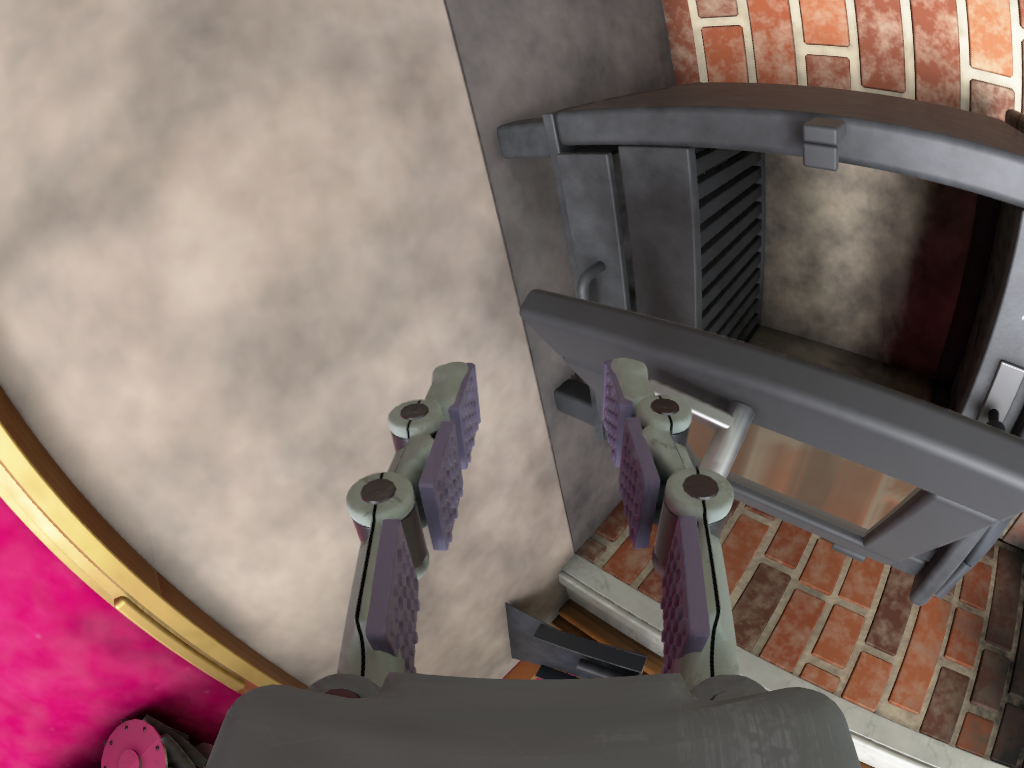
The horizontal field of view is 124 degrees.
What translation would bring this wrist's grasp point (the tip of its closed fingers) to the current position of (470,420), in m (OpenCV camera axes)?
(-0.021, 0.000, 0.002)

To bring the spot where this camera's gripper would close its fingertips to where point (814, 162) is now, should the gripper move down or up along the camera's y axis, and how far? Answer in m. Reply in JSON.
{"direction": "up", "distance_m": 0.127}

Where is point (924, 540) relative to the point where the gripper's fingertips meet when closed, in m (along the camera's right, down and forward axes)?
(0.224, 0.078, 0.046)

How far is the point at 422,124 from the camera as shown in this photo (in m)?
0.353

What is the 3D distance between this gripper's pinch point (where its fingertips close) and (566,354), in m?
0.118

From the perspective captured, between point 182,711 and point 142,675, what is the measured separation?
80mm

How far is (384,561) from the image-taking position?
80mm

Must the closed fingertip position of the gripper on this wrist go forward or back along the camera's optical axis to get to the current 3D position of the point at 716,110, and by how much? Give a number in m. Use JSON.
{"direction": "forward", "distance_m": 0.113}

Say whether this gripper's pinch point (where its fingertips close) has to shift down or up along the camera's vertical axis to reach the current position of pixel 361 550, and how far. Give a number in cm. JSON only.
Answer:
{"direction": "down", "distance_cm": 2.4}

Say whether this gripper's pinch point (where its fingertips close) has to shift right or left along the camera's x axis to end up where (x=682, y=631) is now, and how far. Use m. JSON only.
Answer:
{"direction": "right", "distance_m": 0.019}

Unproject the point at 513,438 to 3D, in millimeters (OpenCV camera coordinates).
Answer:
(2, 65, 566)

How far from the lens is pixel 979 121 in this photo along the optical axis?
8.40 inches

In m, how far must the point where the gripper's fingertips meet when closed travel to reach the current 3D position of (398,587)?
0.073

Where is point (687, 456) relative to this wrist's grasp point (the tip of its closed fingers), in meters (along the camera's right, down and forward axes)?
(0.036, 0.007, -0.027)

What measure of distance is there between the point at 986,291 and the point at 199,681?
0.954 m

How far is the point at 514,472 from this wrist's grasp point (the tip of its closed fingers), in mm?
460

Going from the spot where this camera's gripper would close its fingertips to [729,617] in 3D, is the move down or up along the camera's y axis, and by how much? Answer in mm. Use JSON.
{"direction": "down", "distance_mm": 31}

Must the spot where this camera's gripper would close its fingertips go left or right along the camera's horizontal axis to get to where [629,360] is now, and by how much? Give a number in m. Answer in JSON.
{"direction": "right", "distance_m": 0.028}

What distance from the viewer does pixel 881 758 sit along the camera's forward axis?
36.7cm

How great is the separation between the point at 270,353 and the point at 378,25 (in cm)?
27.4
